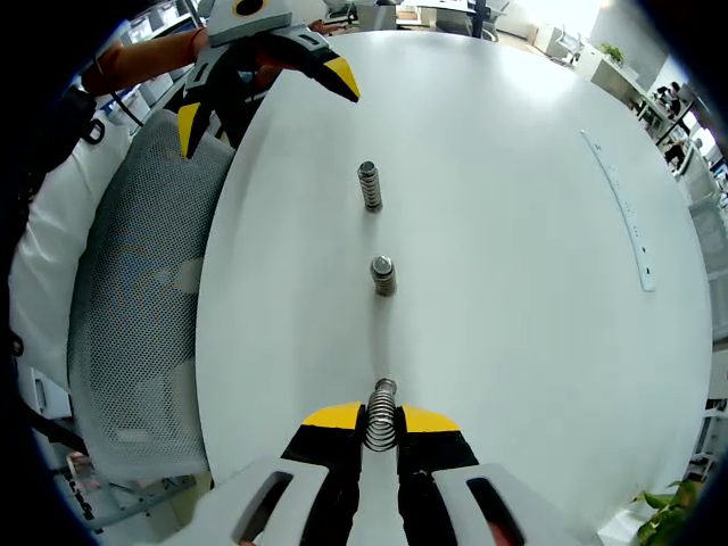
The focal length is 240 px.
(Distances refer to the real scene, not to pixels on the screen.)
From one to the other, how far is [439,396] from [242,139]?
413 mm

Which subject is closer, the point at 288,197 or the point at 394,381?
the point at 394,381

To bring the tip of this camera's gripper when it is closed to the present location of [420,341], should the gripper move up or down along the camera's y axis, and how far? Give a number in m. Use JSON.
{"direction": "up", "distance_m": 0.021}

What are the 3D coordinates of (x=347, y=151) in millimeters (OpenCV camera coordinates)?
(-31, -158, 239)

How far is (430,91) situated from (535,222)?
0.25 meters

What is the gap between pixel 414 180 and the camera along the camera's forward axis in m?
0.22

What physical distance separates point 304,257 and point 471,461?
202 mm

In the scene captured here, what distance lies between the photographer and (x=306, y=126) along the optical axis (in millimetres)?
257

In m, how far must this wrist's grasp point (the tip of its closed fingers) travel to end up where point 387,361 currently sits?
0.07

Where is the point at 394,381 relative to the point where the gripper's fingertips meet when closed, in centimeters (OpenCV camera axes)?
(1.1, 1.0, 5.9)

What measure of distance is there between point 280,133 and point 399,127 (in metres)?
0.16

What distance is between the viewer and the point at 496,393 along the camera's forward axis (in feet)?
0.58

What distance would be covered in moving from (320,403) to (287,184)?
0.23 m

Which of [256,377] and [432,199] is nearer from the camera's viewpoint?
[256,377]

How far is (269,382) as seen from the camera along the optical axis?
19.3 centimetres

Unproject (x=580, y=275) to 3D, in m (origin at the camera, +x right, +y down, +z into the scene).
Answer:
(0.220, -0.017, 0.189)

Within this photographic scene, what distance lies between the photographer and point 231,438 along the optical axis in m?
0.18

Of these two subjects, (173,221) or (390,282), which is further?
(173,221)

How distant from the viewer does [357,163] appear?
0.766 ft

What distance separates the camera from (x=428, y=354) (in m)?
0.19

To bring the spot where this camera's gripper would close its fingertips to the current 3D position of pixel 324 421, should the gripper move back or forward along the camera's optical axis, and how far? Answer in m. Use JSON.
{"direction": "back", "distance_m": 0.039}

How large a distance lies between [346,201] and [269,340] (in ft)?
0.49

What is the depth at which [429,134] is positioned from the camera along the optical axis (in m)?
0.24

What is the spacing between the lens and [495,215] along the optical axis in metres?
0.21

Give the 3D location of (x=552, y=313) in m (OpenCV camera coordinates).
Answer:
(0.169, 0.020, 0.185)
